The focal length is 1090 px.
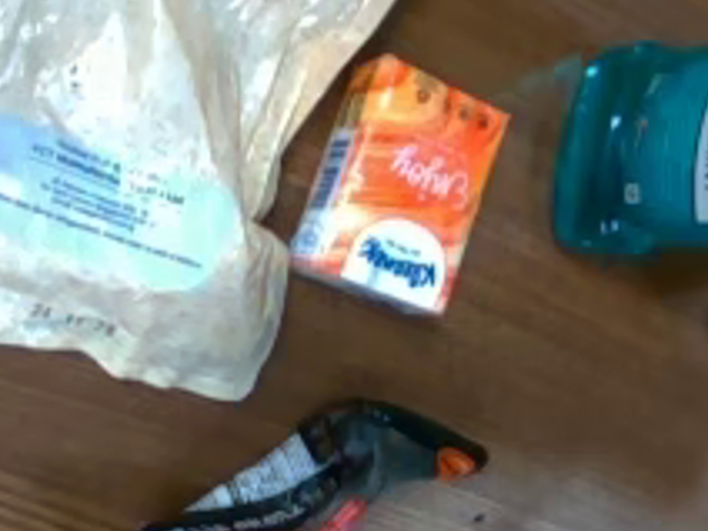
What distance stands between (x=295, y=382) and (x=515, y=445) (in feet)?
0.317

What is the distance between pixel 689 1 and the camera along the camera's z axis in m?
0.449

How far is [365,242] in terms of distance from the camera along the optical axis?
0.353 metres

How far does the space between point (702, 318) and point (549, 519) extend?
106mm

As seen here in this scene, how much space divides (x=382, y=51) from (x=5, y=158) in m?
0.144

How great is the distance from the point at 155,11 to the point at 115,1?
12mm

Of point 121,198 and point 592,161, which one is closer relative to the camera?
point 121,198

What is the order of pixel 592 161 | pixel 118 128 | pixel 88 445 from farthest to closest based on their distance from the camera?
pixel 592 161 → pixel 88 445 → pixel 118 128

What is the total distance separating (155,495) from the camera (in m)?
0.351

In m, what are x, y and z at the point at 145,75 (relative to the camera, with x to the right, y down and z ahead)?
(-0.061, -0.055, 0.309)

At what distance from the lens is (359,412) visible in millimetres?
361

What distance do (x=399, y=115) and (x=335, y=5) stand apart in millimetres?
41

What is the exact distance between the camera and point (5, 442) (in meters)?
0.327

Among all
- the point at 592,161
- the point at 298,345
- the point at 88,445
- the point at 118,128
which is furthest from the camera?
the point at 592,161

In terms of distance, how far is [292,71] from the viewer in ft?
1.128

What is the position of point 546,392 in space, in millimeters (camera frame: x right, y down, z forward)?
(72, 48, 424)

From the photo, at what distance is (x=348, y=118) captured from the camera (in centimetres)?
36.0

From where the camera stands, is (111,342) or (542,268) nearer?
(111,342)

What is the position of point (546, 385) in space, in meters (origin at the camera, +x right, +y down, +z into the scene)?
(0.072, 0.046, 0.424)

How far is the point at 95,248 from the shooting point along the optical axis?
0.308 metres

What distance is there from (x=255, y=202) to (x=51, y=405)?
0.091 m

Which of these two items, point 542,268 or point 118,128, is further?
point 542,268

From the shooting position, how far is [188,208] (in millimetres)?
317
